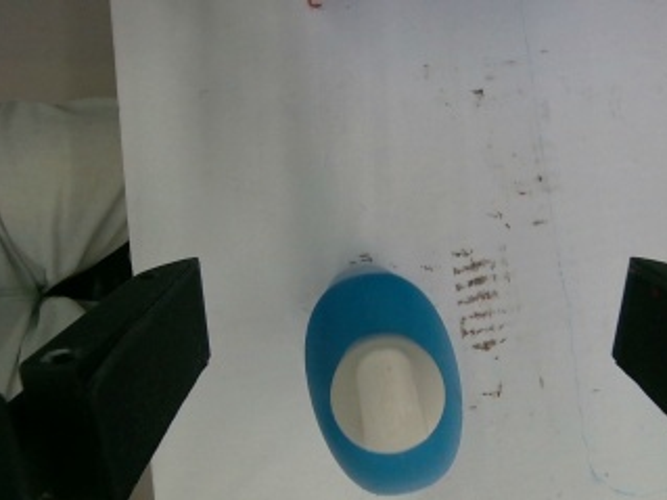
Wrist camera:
> How far is the bottle at pixel [385, 394] from where the picture was taken?
1) 120 millimetres
2) 213 millimetres
1)
> Is pixel [396, 337] out past 180 millimetres from the camera?
1) No
2) Yes
1)
> How far does pixel [387, 400] lie from the point of view of this shot?
1) 120 millimetres
2) 232 millimetres
1)
> From the camera, how far is pixel [174, 103]?
1) 334 millimetres
2) 572 millimetres
1)
> Could you estimate how far pixel [237, 233] is from the camera?
1) 2689 millimetres
2) 326 millimetres
3) 659 millimetres
4) 1331 millimetres
2)
> Between the bottle at pixel [385, 394] and pixel [448, 47], how far is it?
1) 135 millimetres
2) 285 millimetres
3) 196 millimetres
2)
